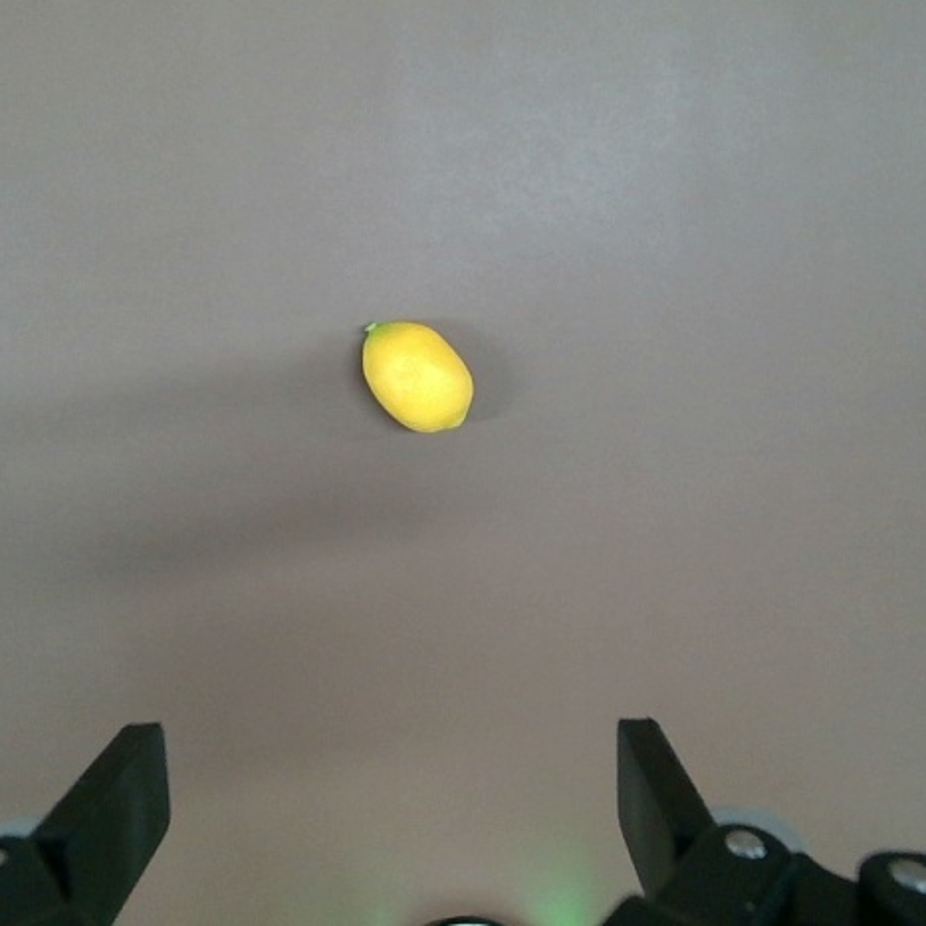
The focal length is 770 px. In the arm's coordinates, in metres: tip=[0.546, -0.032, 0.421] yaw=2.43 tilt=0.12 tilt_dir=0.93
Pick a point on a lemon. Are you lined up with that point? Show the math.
Lemon: at (421, 381)
Spot straight below the gripper: (419, 410)
Offset right in the picture ≈ 0.002 m
Offset up in the picture ≈ 0.021 m
Picture right, in the arm's axes = (cos(yaw), sin(yaw)) = (cos(2.43), sin(2.43)) = (-0.757, 0.653)
Picture up, in the arm's axes = (-sin(yaw), cos(yaw)) = (-0.653, -0.757)
Move = offset right · picture right + offset up · picture up = 0.002 · (-0.757, 0.653) + 0.021 · (-0.653, -0.757) = (-0.015, -0.015) m
Goal = tip + move = (0.546, -0.032) + (-0.015, -0.015) = (0.531, -0.047) m
Distance to move = √((-0.015)² + (-0.015)²) = 0.021 m
Lined up (within 0.02 m)? 0.021 ≥ 0.02, so no
